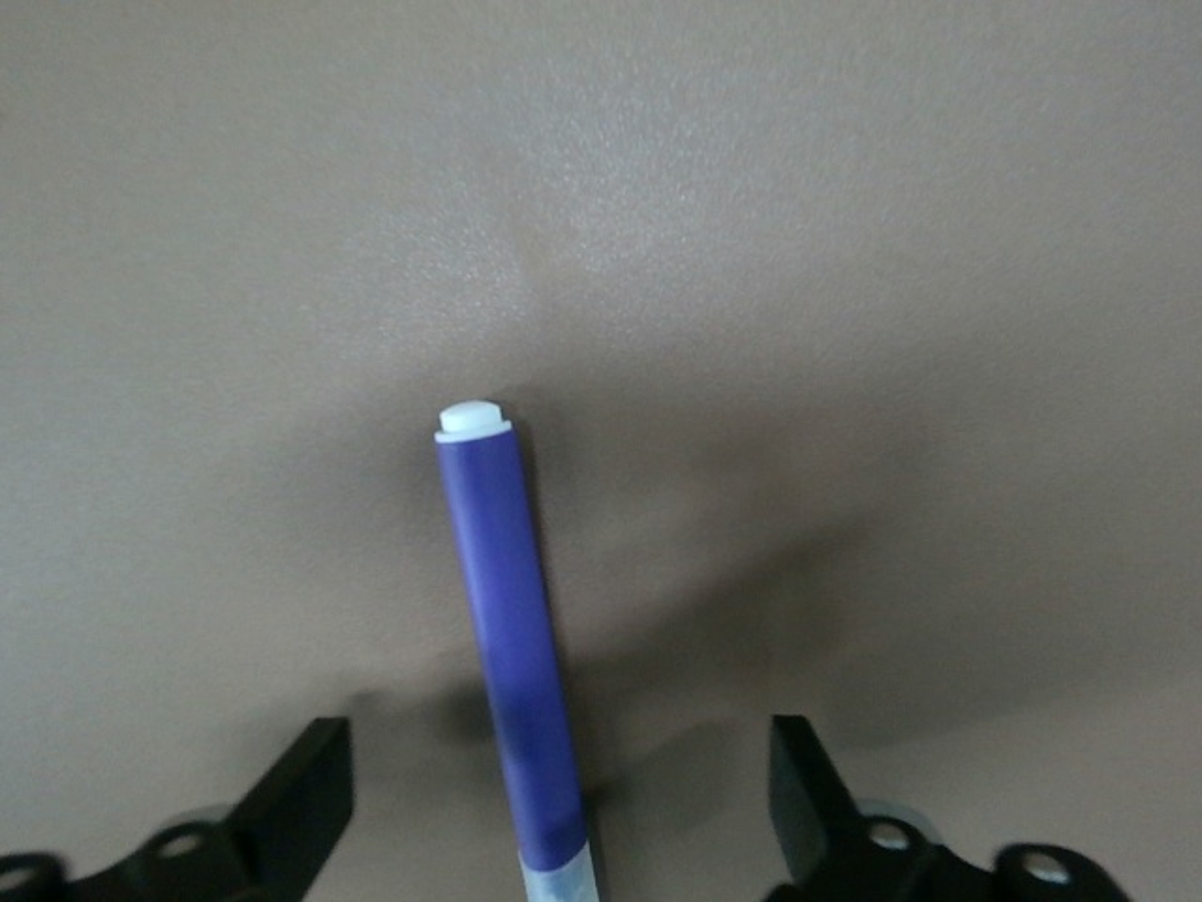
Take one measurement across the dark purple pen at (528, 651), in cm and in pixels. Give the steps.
Physical size ≈ 1.5 cm
Opposite edges: (480, 662), (556, 646)
Apparent size = sqrt((556 - 480)^2 + (662 - 646)^2) = 78 px
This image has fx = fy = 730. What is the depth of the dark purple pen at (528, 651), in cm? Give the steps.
Depth = focal length * physical size / apparent size = 730 * 1.5 / 78 = 14.0 cm
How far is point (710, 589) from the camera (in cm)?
14.8
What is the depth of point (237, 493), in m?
0.148
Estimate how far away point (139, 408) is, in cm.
14.5
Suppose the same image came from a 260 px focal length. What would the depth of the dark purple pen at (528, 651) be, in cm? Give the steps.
Depth = focal length * physical size / apparent size = 260 * 1.5 / 78 = 5.0 cm
